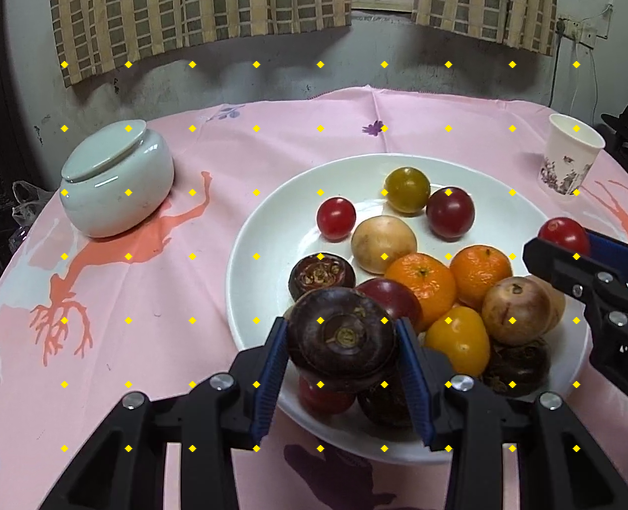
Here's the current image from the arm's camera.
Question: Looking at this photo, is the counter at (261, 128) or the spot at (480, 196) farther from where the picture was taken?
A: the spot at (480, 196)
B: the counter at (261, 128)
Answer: B

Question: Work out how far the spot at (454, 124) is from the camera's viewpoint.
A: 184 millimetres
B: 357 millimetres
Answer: B

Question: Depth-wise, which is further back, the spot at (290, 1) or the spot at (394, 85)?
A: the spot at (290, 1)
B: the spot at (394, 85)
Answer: B

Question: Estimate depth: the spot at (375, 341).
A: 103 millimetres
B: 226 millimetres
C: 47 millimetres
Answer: A

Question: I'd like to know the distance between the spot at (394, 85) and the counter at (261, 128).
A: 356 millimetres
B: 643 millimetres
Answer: B

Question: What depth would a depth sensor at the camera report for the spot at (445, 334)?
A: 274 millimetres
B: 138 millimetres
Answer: B

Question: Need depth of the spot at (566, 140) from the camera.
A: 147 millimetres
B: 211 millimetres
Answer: B

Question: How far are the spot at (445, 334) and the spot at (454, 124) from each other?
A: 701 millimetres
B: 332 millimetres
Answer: B

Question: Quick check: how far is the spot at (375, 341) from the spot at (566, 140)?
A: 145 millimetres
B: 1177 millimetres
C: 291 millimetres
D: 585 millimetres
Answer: C

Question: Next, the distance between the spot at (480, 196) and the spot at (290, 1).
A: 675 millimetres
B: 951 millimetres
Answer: A

